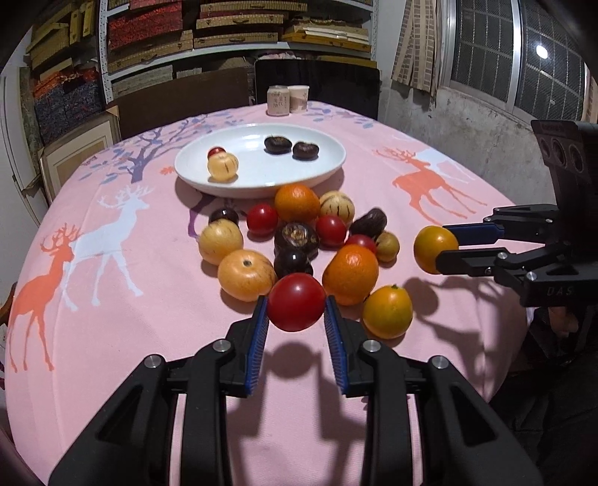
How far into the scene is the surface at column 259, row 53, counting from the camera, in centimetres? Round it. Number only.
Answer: 111
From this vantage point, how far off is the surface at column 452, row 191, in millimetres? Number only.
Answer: 320
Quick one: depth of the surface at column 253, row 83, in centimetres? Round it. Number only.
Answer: 120
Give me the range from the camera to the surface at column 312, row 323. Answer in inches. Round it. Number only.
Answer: 4
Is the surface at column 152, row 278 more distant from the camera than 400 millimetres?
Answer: Nope
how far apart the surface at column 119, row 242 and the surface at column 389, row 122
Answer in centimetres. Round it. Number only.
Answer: 198
